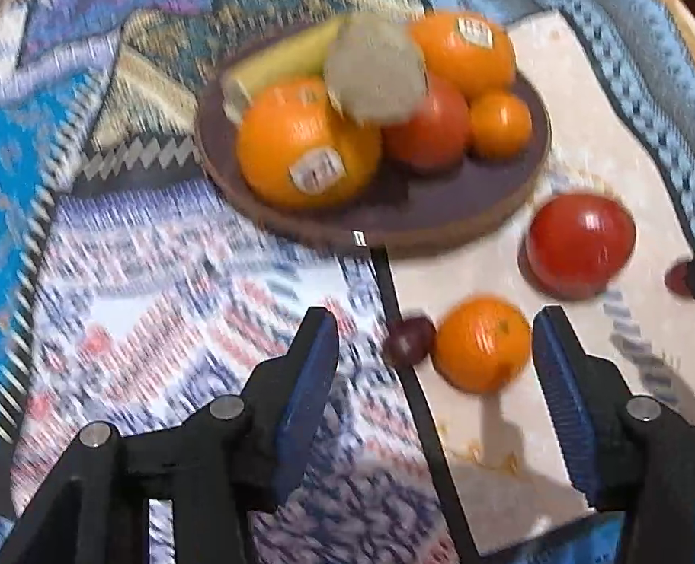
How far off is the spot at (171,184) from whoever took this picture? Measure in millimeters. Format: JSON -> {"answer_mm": 227}
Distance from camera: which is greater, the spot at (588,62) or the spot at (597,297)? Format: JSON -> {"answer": "spot at (588,62)"}
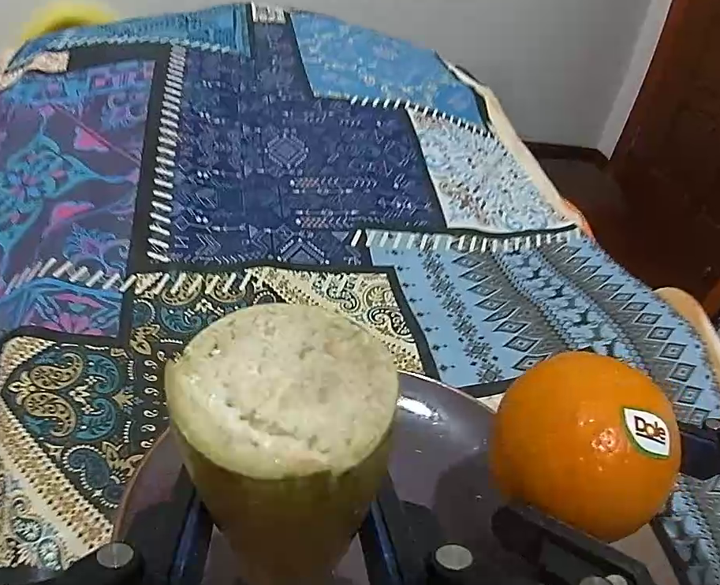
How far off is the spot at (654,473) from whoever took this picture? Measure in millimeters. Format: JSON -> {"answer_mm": 115}
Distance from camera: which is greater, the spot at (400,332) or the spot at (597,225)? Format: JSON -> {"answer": "spot at (597,225)"}
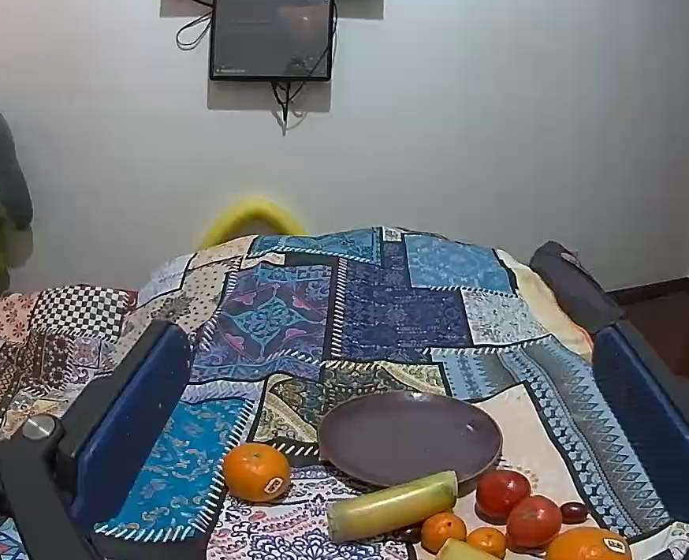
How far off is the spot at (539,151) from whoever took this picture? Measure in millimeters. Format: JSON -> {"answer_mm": 1721}
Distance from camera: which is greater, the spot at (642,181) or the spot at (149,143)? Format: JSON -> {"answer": "spot at (642,181)"}
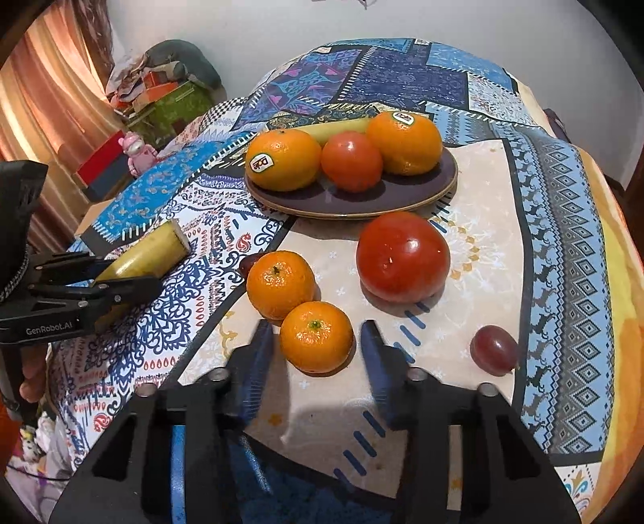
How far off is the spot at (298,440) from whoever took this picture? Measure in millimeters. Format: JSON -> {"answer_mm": 92}
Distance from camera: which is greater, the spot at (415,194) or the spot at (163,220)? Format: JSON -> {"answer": "spot at (163,220)"}
